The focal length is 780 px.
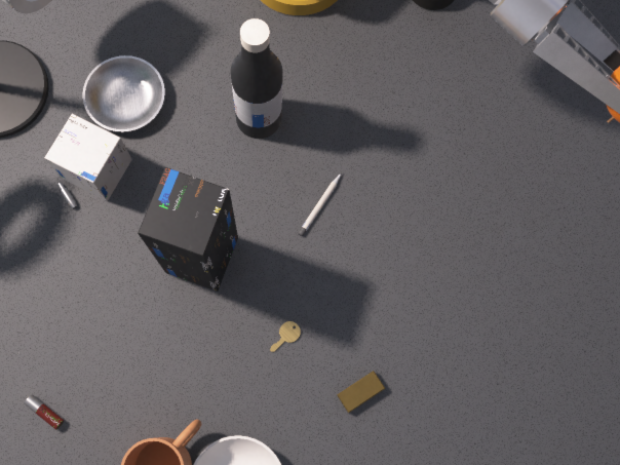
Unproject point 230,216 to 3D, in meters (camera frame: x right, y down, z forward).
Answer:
(-0.087, -0.018, 0.856)

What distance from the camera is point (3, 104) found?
1.003 m

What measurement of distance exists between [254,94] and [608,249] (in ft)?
1.608

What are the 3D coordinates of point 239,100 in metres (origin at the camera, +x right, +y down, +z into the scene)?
(-0.083, -0.156, 0.919)

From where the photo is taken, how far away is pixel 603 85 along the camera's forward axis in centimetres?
72.5

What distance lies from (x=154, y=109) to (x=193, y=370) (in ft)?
1.113

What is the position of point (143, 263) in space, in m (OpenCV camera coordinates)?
(-0.209, 0.039, 0.976)

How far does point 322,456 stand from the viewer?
0.931 meters

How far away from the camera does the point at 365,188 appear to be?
101.2cm

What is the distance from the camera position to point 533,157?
3.389 ft

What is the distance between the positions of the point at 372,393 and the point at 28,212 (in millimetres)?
486

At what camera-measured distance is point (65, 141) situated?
925 mm

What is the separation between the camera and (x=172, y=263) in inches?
34.49

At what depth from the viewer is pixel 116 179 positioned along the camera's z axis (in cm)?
98.5

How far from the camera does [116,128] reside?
0.996 m

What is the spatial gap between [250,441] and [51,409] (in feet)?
0.800

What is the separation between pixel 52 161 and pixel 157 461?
0.375 metres
